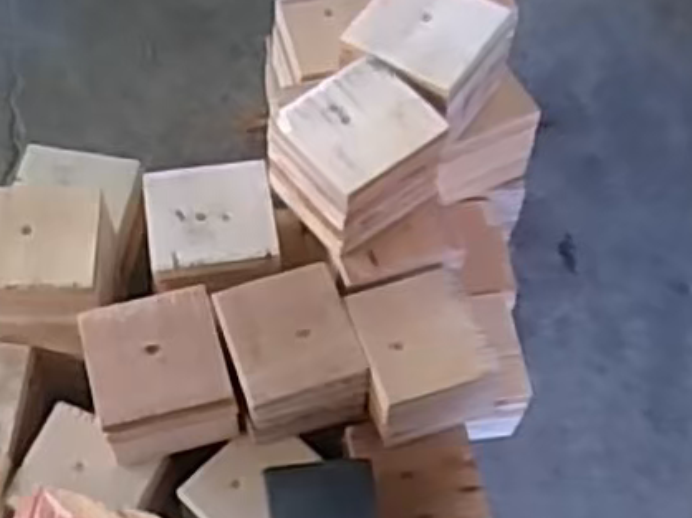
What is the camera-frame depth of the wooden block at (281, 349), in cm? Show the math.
Edges: (274, 274), (321, 428)
Actual size parallel to the image plane ≈ 11.4 cm
Apparent size = √((321 − 274)² + (428 − 274)²) = 161 px
Focal length ≈ 1090 px
Depth = focal length × actual size ÷ apparent size = 1090 × 11.4 ÷ 161 = 77.2 cm
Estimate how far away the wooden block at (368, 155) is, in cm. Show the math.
Edges: (284, 202), (431, 103)
Actual size parallel to the image plane ≈ 12.3 cm
Apparent size = √((431 − 284)² + (202 − 103)²) = 177 px
Depth = focal length × actual size ÷ apparent size = 1090 × 12.3 ÷ 177 = 75.7 cm
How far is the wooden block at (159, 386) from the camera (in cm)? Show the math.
Edges: (137, 299), (176, 453)
Actual size parallel to the image plane ≈ 11.1 cm
Apparent size = √((176 − 137)² + (453 − 299)²) = 159 px
Depth = focal length × actual size ÷ apparent size = 1090 × 11.1 ÷ 159 = 76.1 cm
